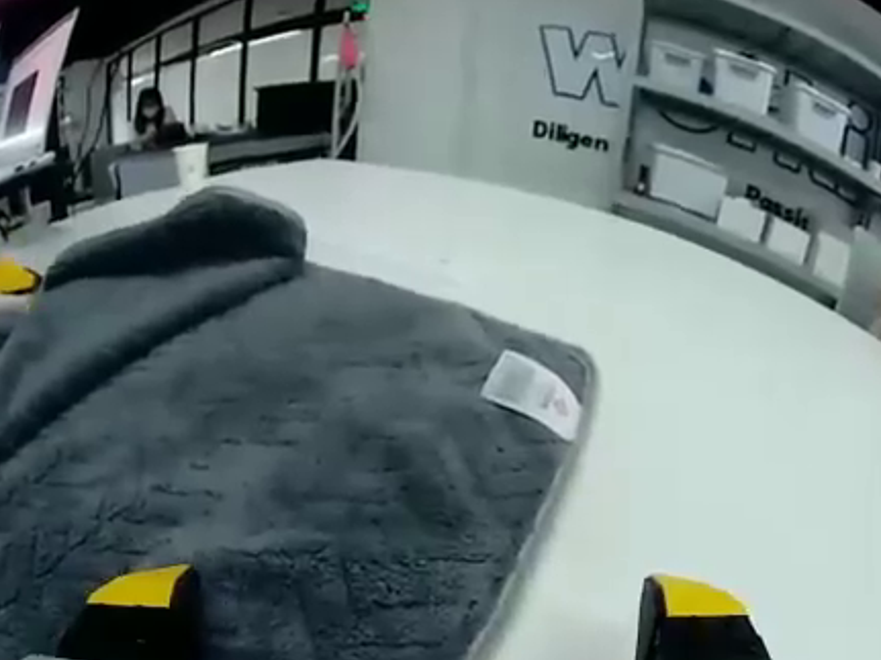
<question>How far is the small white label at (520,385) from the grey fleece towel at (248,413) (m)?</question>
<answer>0.132 m</answer>
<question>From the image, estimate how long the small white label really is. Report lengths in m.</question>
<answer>0.050 m</answer>
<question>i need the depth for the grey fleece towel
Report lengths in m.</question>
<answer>0.187 m</answer>
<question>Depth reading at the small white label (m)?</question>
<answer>0.213 m</answer>
